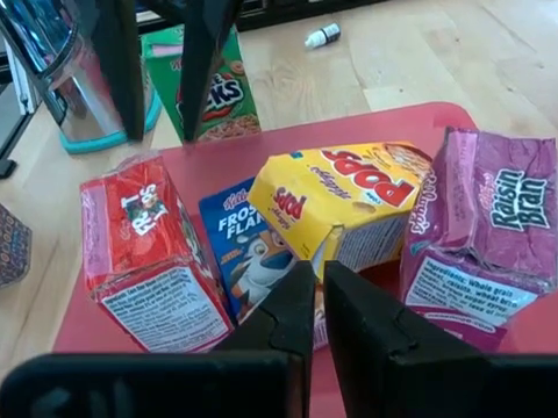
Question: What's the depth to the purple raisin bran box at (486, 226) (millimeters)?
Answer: 129 mm

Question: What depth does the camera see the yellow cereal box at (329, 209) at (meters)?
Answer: 0.19 m

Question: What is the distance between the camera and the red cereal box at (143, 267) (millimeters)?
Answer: 142 mm

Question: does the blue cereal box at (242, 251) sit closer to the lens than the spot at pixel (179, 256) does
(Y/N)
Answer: N

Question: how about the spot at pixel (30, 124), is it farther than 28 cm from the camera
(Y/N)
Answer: Y

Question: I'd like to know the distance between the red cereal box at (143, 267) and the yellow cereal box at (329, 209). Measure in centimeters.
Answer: 9 cm

